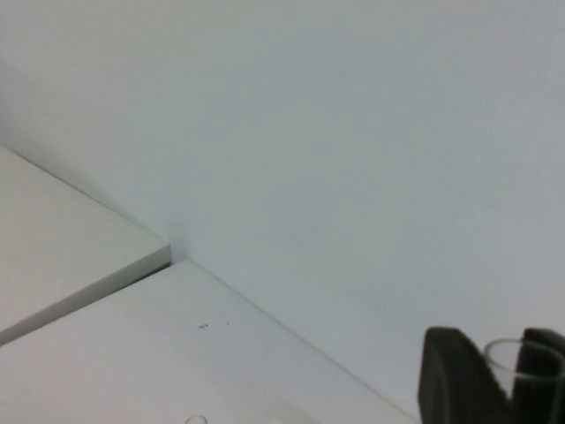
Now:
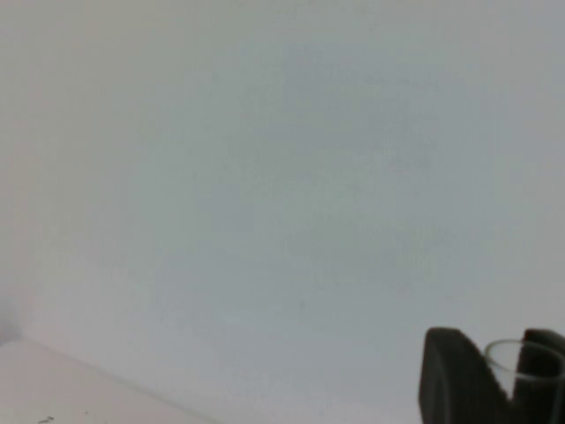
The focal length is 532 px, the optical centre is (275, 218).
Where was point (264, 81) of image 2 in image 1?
[362, 160]
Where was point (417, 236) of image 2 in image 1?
[457, 282]
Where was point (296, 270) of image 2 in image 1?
[378, 280]
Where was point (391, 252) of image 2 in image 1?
[440, 287]
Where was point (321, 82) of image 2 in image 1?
[398, 171]
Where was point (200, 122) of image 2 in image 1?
[321, 173]
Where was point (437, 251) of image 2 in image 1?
[469, 295]
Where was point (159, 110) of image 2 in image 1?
[296, 158]
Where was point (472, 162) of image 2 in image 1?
[495, 248]
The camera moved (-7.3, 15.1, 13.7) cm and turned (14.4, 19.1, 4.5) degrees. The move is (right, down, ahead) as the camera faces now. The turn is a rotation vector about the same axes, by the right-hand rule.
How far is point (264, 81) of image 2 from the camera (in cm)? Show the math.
In image 1: (362, 160)
Lens distortion: small
With the camera's turn undone = (362, 160) rotated by (-14.4, -19.1, -4.5) degrees = (183, 296)
Parallax in y = 296 - 81 = 215 px
Pixels from centre = 296 - 218 = 78 px
Depth = (focal length * move down - pixels from centre * move ahead) / parallax = (532 * 15.1 - 78 * 13.7) / 215 = (8033.2 - 1068.6) / 215 = 6964.6 / 215 = 32.4 cm
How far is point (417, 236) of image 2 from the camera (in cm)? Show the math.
In image 1: (457, 282)
Lens distortion: small
With the camera's turn undone = (457, 282) rotated by (-14.4, -19.1, -4.5) degrees = (287, 410)
Parallax in y = 410 - 236 = 174 px
Pixels from centre = 410 - 218 = 192 px
Depth = (focal length * move down - pixels from centre * move ahead) / parallax = (532 * 15.1 - 192 * 13.7) / 174 = (8033.2 - 2630.4) / 174 = 5402.8 / 174 = 31.1 cm
